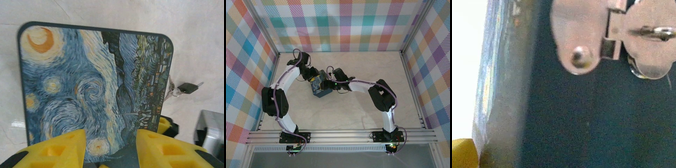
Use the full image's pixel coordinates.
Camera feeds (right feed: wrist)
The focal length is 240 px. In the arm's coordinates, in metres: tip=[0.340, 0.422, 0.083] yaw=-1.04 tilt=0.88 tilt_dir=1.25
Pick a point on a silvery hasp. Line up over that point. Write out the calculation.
Silvery hasp: pixel (620, 24)
Where the gripper would land: (594, 149)
Gap right in the image ~ 0.029 m
Gap up in the image ~ 0.039 m
Image right, in the arm's axes = (cos(yaw), sin(yaw)) = (cos(-1.04), sin(-1.04)) = (0.506, -0.862)
Image up, in the arm's axes = (-sin(yaw), cos(yaw)) = (0.862, 0.506)
Move = gap right * image right + gap up * image up = 0.029 * (0.506, -0.862) + 0.039 * (0.862, 0.506) = (0.048, -0.005) m
Target = tip + move = (0.340, 0.422) + (0.048, -0.005) = (0.388, 0.417) m
Distance to move = sqrt(0.048**2 + (-0.005)**2) = 0.048 m
Lined up before moving (within 0.02 m)? 0.048 >= 0.02, so no
